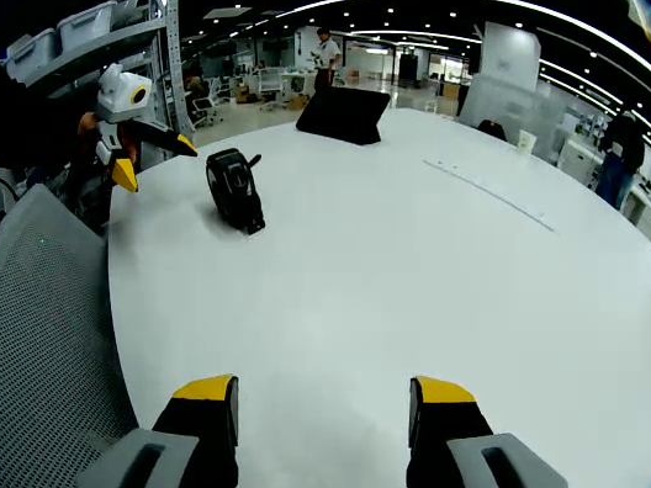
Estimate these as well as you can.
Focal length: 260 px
<question>Depth of the spot at pixel (396, 424) from the viewer? Use cm. Digits only.</question>
<answer>14.4</answer>
<question>Let me know the depth of the spot at pixel (530, 222). Use cm. Digits only.</question>
<answer>32.8</answer>
<question>Compute the depth of the spot at pixel (217, 125) in camera coordinates. Use cm. Digits only.</question>
<answer>338.4</answer>
<question>Estimate the distance from the camera to the spot at pixel (411, 268). Use cm. Digits only.</question>
<answer>25.7</answer>
<question>The spot at pixel (116, 142) — depth? Use cm. Digits only.</question>
<answer>25.4</answer>
<question>The spot at pixel (421, 381) is how far from the camera? Use cm. Digits only.</question>
<answer>9.0</answer>
